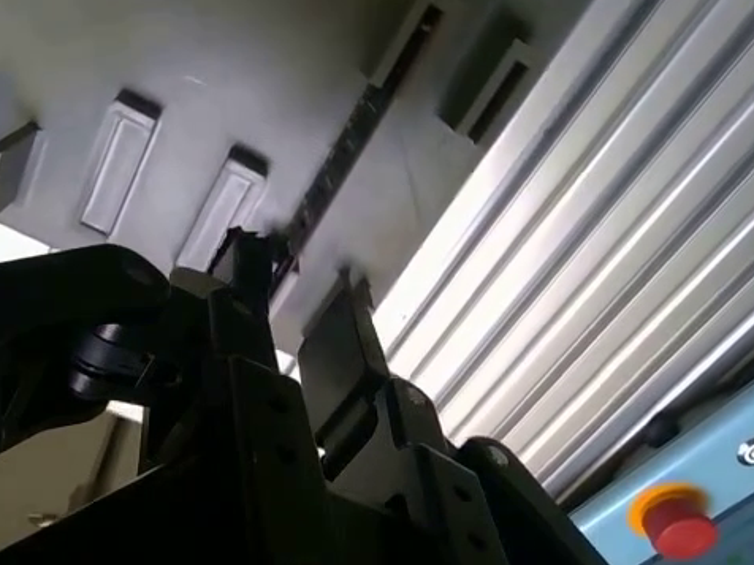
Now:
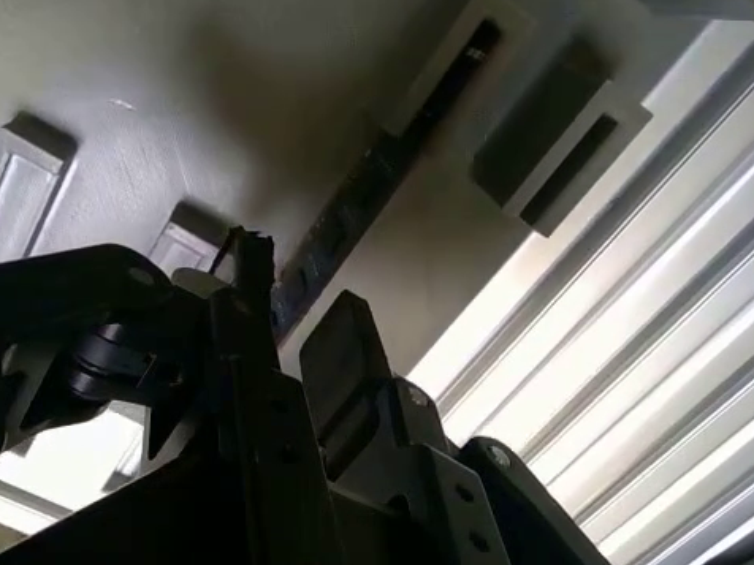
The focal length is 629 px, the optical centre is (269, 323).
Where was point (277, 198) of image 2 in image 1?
[303, 136]
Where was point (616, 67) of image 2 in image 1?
[531, 31]
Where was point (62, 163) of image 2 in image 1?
[154, 122]
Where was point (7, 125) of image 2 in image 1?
[116, 98]
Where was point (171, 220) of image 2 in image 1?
[229, 157]
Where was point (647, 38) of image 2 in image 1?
[551, 8]
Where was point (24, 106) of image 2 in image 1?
[126, 85]
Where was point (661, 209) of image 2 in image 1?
[580, 130]
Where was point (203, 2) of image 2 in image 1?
[245, 6]
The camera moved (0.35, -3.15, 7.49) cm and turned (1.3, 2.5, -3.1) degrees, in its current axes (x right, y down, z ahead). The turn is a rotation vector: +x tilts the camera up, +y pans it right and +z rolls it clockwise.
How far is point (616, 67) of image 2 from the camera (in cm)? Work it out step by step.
Match in image 1: (531, 31)
Lens distortion: small
With the camera's turn undone = (531, 31) rotated by (-1.3, -2.5, 3.1) degrees = (511, 66)
Disparity in x = 511 - 616 = -105 px
Pixels from centre = 511 - 269 = 242 px
Depth = (focal length × move right - pixels from centre × move ahead) / disparity = (629 × 0.35 - 242 × 7.49) / (-105) = (220.15 - 1812.58) / (-105) = -1592.43 / (-105) = 15.2 cm
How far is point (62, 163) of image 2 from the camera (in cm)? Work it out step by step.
Match in image 1: (154, 122)
Lens distortion: small
With the camera's turn undone = (154, 122) rotated by (-1.3, -2.5, 3.1) degrees = (137, 129)
Disparity in x = 137 - 62 = 75 px
Pixels from centre = 137 - 269 = -132 px
Depth = (focal length × move right - pixels from centre × move ahead) / disparity = (629 × 0.35 - (-132) × 7.49) / 75 = (220.15 - (-988.68)) / 75 = 1208.83 / 75 = 16.1 cm
